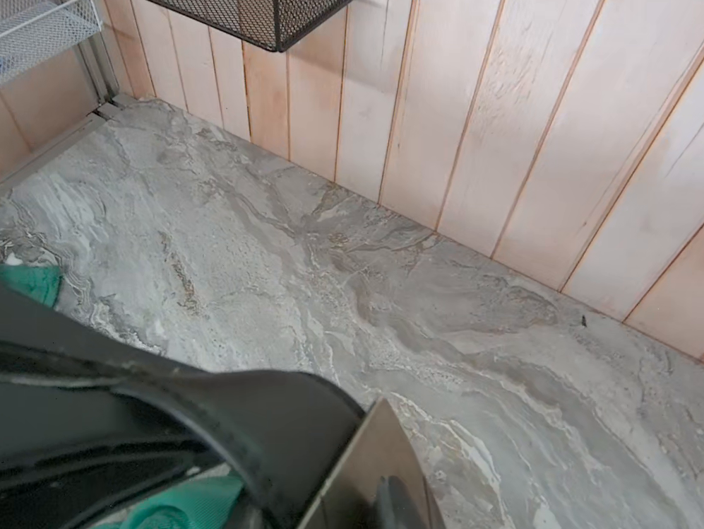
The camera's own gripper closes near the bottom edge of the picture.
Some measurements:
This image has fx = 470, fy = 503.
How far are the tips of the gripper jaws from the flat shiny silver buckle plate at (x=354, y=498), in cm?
0.7cm
